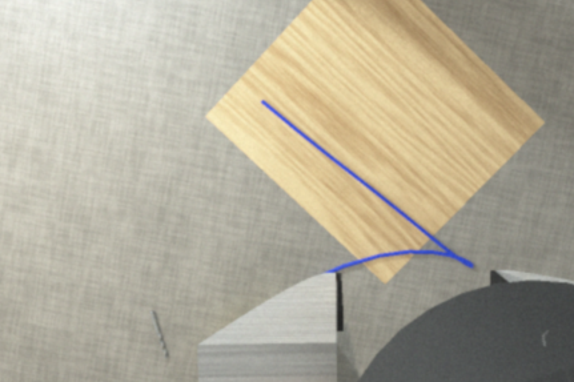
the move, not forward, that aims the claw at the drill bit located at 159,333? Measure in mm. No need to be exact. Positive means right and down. [-224, +155]
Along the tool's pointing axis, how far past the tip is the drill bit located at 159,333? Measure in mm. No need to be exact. 283
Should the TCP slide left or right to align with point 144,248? left
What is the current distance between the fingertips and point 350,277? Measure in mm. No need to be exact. 295
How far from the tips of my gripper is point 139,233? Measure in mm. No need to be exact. 374
